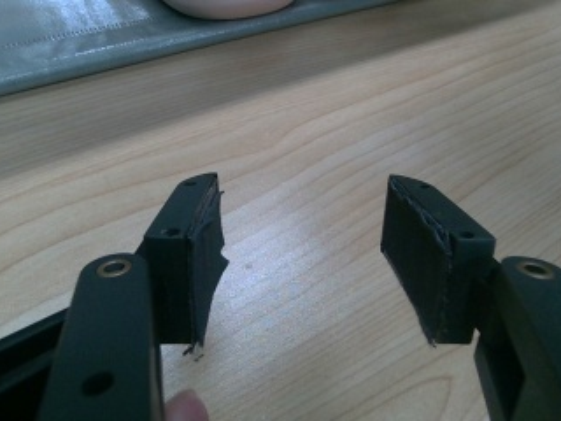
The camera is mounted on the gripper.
3D distance between point (x=493, y=400) and point (x=468, y=141)	0.173 metres
point (x=248, y=327) range from camera	0.136 metres
front-most of point (x=493, y=400), point (x=369, y=218)	point (x=493, y=400)
point (x=468, y=141) camera distance	0.212 metres
depth reading for point (x=432, y=383)	0.138 metres
